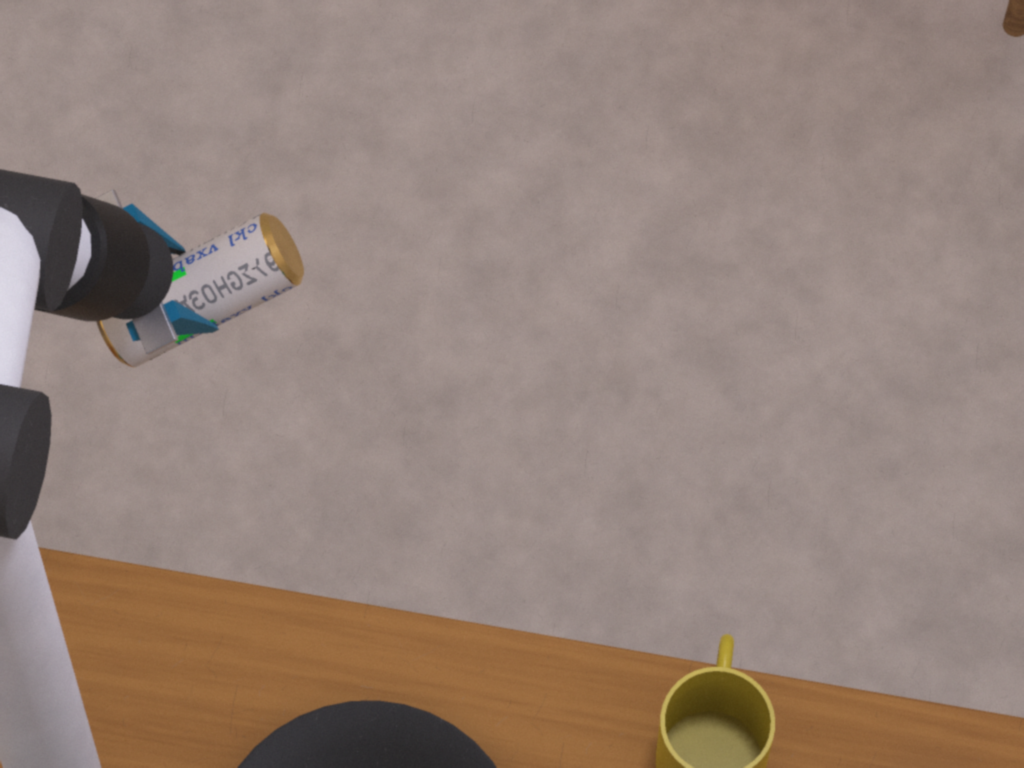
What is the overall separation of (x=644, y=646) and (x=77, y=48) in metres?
0.91

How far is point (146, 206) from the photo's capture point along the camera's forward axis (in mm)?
3261

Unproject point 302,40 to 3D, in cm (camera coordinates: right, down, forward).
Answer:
(-22.8, -37.4, 333.6)

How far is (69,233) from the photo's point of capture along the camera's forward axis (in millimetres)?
1727

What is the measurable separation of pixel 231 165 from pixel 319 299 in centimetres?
18.6

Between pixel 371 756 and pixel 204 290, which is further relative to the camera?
pixel 371 756

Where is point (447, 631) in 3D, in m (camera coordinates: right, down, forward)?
(-0.047, 0.179, 2.217)

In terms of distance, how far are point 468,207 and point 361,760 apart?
1175 mm

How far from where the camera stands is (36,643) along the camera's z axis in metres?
1.65

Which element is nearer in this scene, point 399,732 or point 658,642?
point 399,732

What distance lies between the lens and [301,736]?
217.3 centimetres

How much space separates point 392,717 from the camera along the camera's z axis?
2.18 m

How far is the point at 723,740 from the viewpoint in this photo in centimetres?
218.0

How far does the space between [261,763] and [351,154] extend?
1.23m

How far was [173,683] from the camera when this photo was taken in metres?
2.21

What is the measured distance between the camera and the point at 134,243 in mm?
1826

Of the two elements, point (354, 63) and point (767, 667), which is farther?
point (354, 63)
